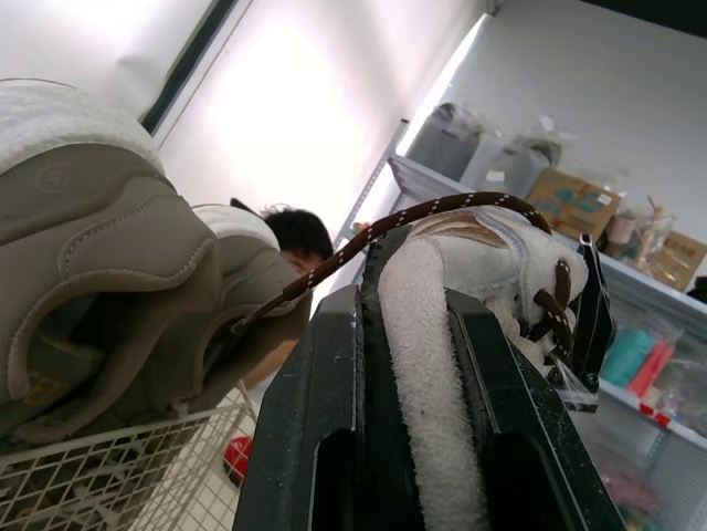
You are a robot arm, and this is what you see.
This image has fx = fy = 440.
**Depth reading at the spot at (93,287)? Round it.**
approx. 14 cm

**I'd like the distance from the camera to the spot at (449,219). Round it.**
approx. 12 cm

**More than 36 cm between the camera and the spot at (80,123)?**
nope

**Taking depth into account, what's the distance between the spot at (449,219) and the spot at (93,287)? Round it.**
approx. 11 cm

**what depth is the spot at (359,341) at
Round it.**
approx. 7 cm

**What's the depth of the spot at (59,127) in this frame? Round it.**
approx. 15 cm

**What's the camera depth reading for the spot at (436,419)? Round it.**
approx. 6 cm

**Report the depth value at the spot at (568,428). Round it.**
approx. 6 cm

